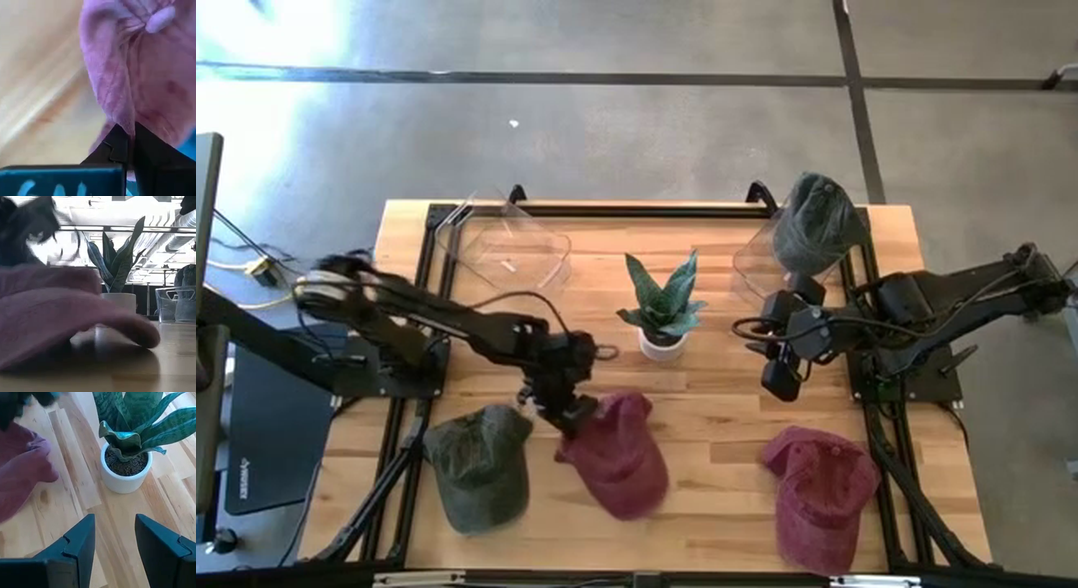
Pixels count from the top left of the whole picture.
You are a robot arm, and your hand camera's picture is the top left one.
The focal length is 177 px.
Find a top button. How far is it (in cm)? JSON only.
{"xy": [159, 20], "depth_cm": 12.5}
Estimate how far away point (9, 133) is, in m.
0.13
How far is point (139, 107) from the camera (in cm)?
13.4
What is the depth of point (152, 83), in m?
0.14
